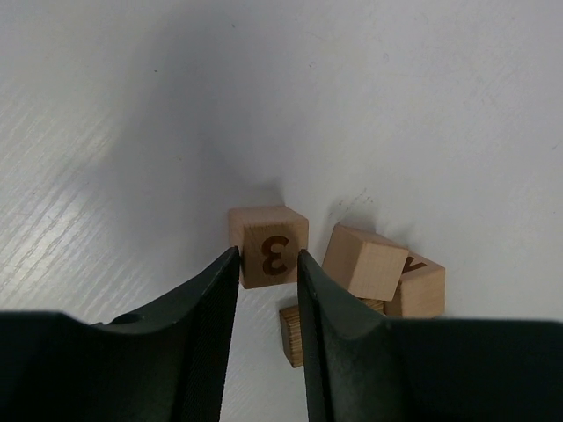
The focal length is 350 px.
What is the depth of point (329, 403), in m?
0.068
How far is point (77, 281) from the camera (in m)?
0.151
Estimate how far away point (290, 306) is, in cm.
18.9
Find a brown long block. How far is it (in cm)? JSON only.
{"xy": [419, 298], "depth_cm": 18.4}
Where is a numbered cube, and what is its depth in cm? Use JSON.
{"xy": [270, 235], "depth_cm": 14.2}
